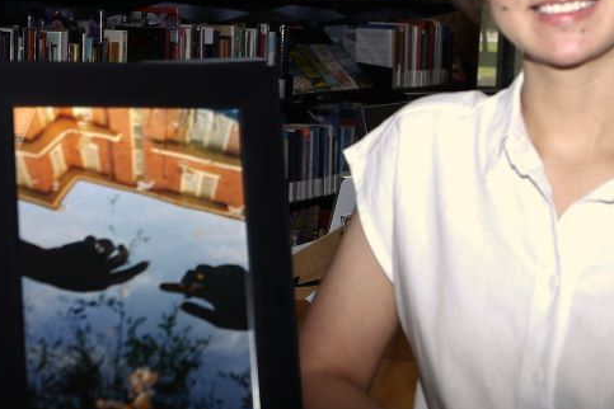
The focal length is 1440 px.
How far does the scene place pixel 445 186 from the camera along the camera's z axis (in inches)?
68.1

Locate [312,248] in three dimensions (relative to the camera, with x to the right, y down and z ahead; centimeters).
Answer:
(1, 9, 286)

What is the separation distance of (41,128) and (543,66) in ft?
1.99

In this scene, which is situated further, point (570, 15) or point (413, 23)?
point (413, 23)

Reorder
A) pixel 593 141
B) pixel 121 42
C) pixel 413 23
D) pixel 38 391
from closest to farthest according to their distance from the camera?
pixel 38 391
pixel 593 141
pixel 121 42
pixel 413 23

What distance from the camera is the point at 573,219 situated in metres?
1.63

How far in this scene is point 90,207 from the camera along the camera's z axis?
1455 mm

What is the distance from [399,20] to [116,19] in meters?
2.31

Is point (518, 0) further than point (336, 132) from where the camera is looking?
No

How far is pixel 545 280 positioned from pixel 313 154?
216 inches

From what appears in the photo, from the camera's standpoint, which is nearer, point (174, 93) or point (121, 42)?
point (174, 93)

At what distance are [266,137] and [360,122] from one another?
1.98m

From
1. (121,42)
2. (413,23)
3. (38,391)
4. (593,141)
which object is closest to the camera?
(38,391)

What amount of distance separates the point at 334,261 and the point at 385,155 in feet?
0.50

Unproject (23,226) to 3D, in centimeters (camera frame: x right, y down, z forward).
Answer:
(-28, 2, 142)

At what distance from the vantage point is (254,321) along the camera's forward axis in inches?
58.9

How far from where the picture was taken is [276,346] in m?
1.50

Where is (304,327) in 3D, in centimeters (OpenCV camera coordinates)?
(0, 16, 183)

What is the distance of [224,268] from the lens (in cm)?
149

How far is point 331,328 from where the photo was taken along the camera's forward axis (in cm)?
178

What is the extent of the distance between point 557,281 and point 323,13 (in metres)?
6.43

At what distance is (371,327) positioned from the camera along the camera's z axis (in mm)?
1802

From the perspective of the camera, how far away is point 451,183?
1.73 meters
